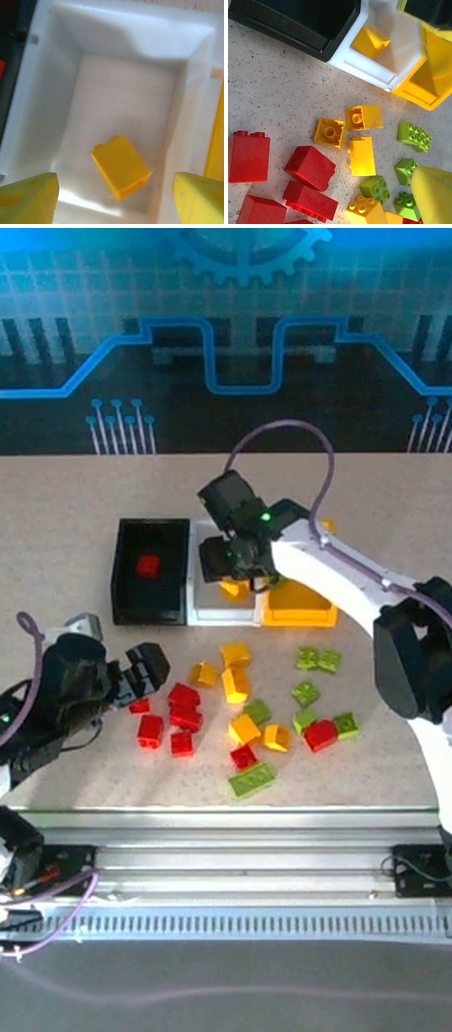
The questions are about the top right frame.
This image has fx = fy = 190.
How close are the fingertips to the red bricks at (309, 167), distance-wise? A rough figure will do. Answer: 0.10 m
